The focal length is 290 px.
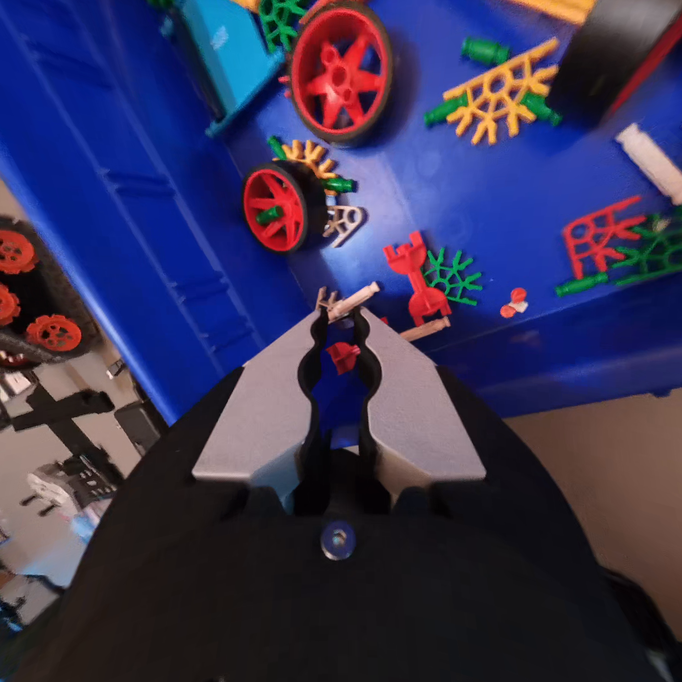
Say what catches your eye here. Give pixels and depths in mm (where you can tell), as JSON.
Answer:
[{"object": "tan connector", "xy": [322, 296], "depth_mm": 174}, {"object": "tan rod", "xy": [354, 299]}, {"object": "blue bin", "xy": [480, 206], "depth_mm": 130}]

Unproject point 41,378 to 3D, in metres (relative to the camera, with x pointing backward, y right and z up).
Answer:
(-0.375, -0.392, -0.049)

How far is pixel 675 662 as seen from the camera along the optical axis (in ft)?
0.58

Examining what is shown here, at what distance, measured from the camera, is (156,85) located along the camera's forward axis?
13.8cm

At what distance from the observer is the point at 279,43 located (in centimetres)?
13.5

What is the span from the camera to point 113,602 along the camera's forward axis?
0.04 metres

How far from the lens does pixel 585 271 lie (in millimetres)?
124

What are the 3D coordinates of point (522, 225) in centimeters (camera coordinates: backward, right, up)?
(-12.7, 8.1, 5.1)

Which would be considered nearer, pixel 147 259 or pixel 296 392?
pixel 296 392

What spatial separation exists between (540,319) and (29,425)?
1.910 feet

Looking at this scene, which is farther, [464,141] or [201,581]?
[464,141]

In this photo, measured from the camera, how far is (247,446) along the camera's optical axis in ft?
0.23

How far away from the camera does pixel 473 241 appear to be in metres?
0.14

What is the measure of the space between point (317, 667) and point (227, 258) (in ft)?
0.47

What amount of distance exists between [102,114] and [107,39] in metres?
0.04

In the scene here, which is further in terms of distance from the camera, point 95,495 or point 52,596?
point 52,596

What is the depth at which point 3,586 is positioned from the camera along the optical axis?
293.2 cm

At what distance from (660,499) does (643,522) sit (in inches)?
0.70
